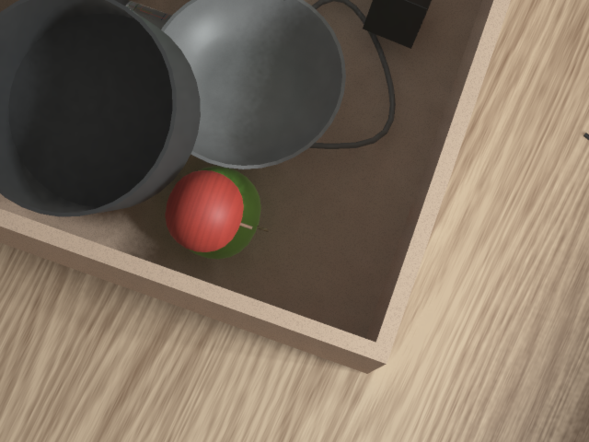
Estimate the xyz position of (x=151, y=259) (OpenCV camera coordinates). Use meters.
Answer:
(-0.127, 0.034, 1.081)

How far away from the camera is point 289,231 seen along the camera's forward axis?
3.560 feet

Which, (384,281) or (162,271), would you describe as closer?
(162,271)

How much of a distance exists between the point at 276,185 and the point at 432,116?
0.506ft

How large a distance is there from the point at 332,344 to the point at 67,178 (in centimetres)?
28.9

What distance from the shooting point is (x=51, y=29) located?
39.47 inches

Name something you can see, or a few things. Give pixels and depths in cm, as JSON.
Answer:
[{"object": "bowl", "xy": [259, 77], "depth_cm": 105.2}]

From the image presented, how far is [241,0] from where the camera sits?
104.9 centimetres

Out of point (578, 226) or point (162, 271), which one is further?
point (578, 226)

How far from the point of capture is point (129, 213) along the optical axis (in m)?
1.09

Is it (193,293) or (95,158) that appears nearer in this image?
(193,293)

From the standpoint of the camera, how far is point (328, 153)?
1.10 metres

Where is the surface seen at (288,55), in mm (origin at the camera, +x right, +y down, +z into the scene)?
(-5, -143, 1057)

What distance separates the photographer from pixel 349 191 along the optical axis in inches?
42.94

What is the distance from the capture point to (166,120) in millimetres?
992

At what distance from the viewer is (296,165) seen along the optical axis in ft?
3.59

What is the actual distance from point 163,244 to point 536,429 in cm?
36.5

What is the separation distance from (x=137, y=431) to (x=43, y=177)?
0.776 feet
